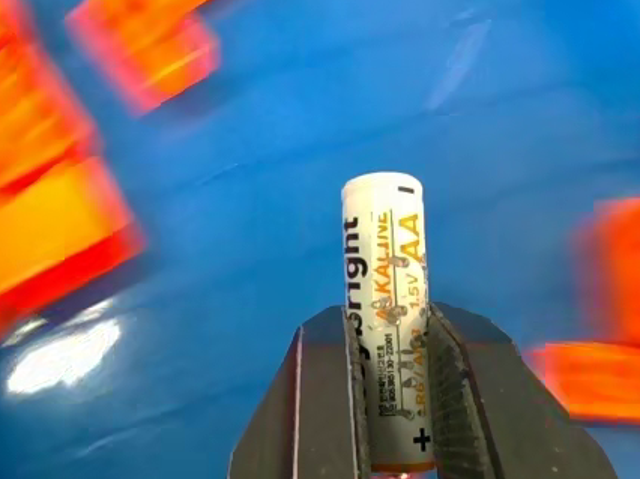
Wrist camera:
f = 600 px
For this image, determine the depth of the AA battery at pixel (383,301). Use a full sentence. In camera coordinates, the AA battery at pixel (383,301) has a depth of 0.094 meters.
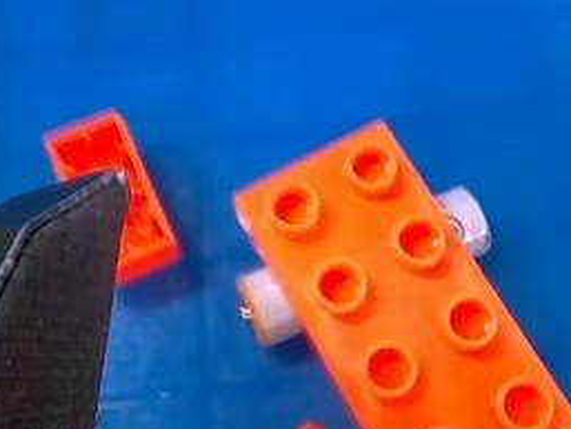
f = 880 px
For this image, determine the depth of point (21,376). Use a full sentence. In camera coordinates, point (21,376) has a depth of 0.073 meters.
